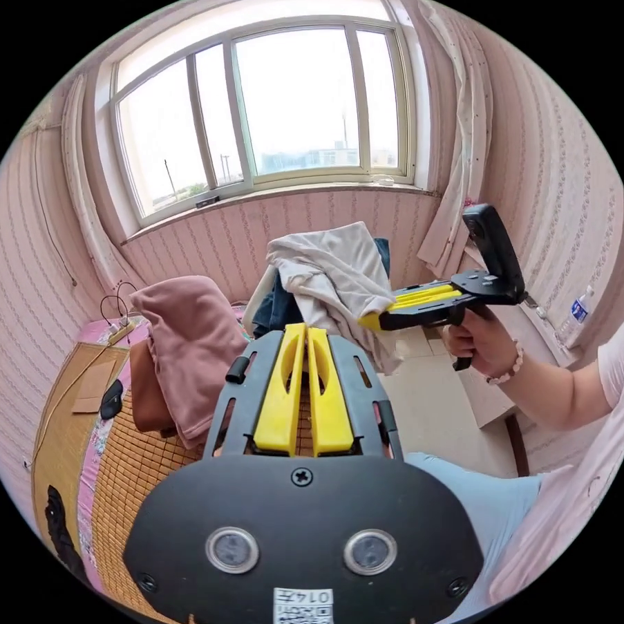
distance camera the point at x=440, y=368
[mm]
1083 millimeters
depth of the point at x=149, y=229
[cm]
97.5 centimeters
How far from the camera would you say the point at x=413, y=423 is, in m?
0.863 meters
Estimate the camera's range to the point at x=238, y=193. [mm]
1017 millimeters
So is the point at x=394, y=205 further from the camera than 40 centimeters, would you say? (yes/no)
Yes
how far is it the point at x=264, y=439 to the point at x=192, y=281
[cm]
36.1 centimeters
